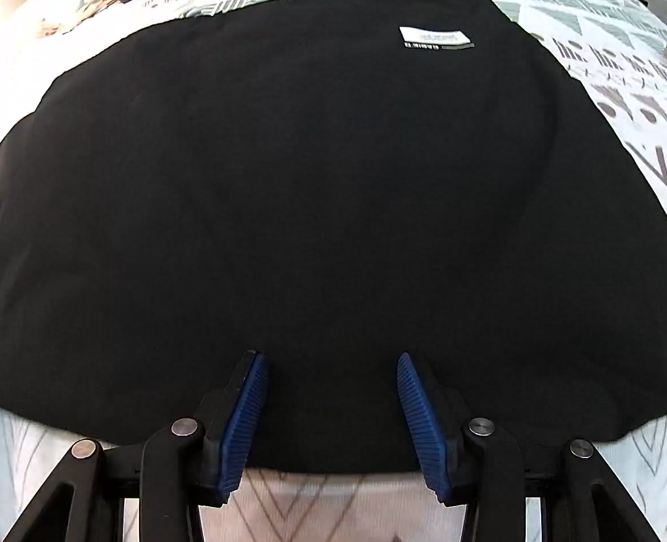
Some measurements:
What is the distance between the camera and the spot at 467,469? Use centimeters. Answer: 6.4 centimeters
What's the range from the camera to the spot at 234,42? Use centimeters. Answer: 21.4 centimeters
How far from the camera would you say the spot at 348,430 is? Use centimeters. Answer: 10.5 centimeters
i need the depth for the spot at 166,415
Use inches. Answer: 4.3 inches
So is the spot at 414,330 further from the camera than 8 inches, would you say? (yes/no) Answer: no
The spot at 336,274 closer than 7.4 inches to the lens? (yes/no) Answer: yes
